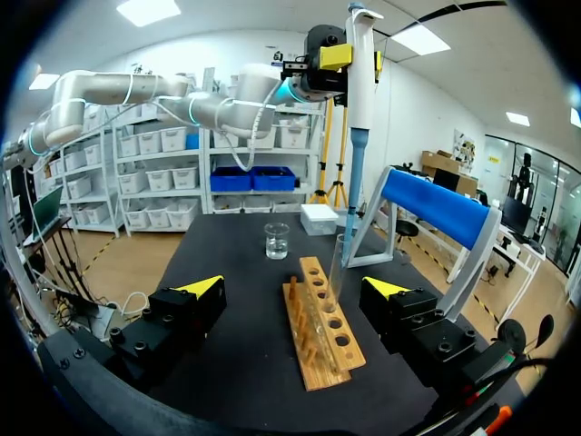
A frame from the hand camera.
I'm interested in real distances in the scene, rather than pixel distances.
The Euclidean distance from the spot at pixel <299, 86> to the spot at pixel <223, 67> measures 2.32 meters.
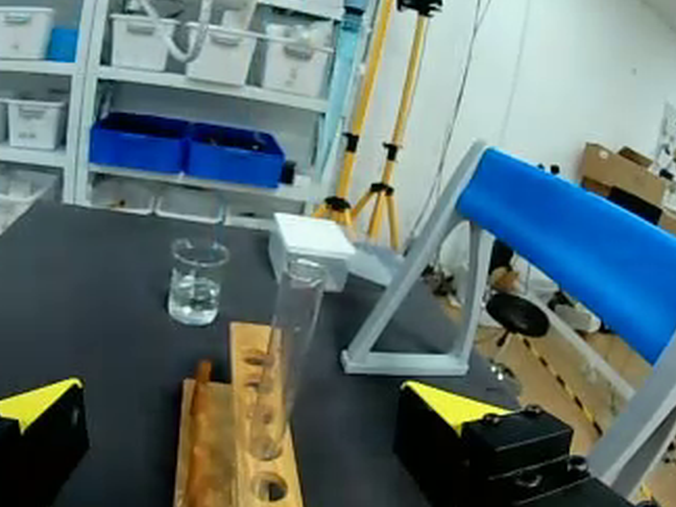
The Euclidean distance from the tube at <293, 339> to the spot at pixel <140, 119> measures 2.23 meters.
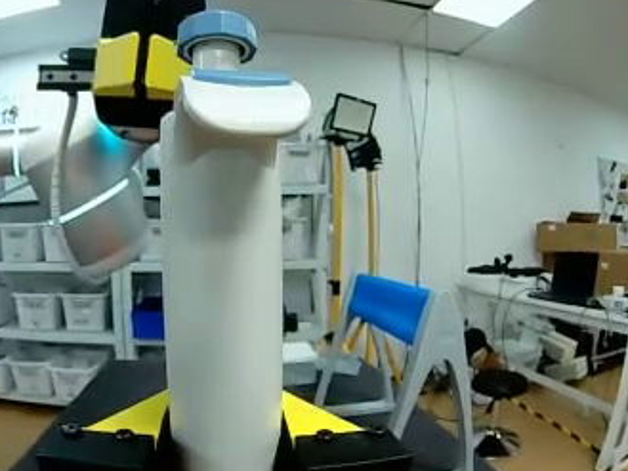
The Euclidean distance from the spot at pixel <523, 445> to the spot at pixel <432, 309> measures 2.00 meters.
